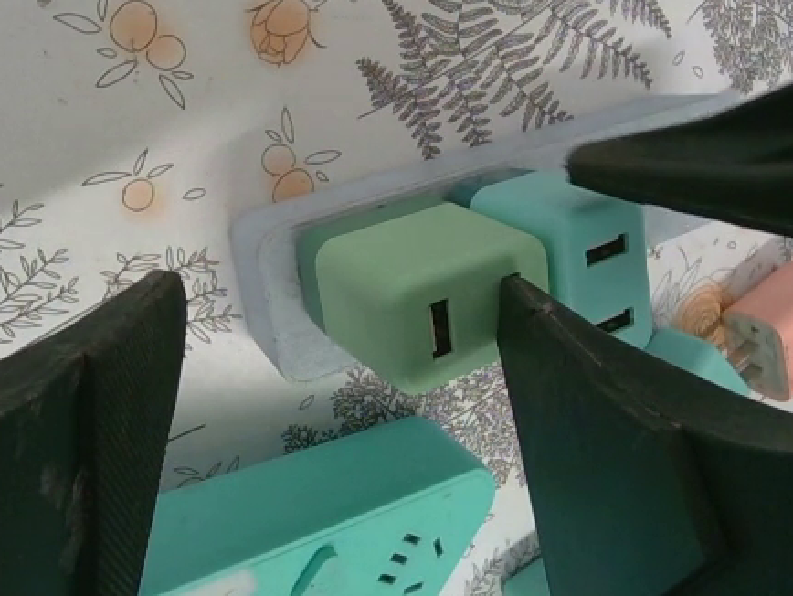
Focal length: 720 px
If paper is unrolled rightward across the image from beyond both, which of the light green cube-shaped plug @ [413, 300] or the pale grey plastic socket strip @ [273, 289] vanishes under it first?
The pale grey plastic socket strip

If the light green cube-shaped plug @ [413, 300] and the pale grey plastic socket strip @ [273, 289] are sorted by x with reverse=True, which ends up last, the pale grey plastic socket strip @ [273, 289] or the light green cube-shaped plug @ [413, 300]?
The pale grey plastic socket strip

